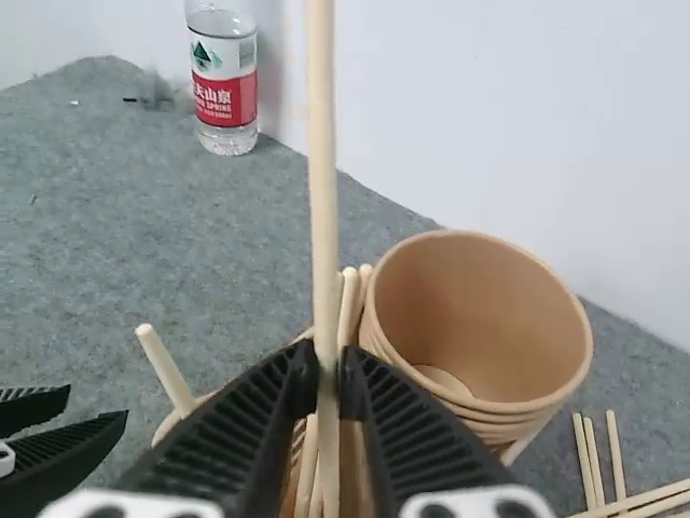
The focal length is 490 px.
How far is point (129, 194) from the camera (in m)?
0.470
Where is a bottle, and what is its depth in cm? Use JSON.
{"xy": [221, 27], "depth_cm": 46.1}
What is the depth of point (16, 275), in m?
0.389
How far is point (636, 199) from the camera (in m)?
0.399
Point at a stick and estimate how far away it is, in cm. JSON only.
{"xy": [580, 441], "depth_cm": 32.6}
